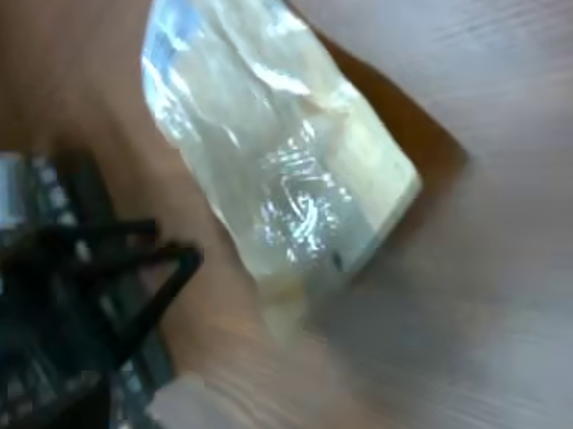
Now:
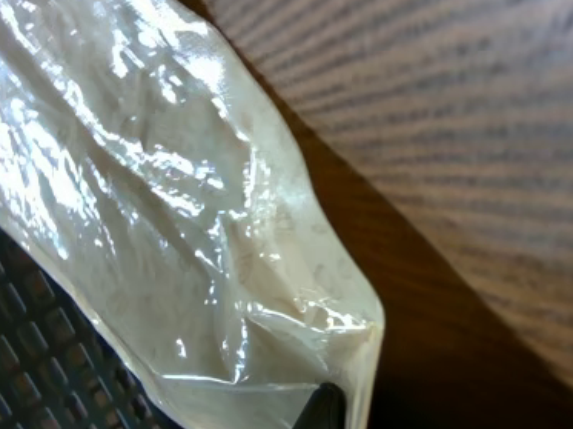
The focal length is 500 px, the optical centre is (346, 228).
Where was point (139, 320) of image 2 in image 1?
[201, 142]
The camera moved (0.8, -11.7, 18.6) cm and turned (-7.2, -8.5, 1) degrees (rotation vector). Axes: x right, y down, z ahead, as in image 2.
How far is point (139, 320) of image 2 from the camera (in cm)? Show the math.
Match in image 1: (201, 142)
Lens distortion: small
Corrected for the turn = (201, 142) rotated by (7.2, 8.5, -1) degrees = (274, 81)
Disparity in y = 81 − 320 = -239 px
Pixels from centre = 81 − 228 = -147 px
Depth = (focal length × move down − pixels from centre × move ahead) ÷ disparity = (500 × (-11.7) − (-147) × 18.6) ÷ (-239) = (-5850 − (-2734.2)) ÷ (-239) = -3115.8 ÷ (-239) = 13.0 cm
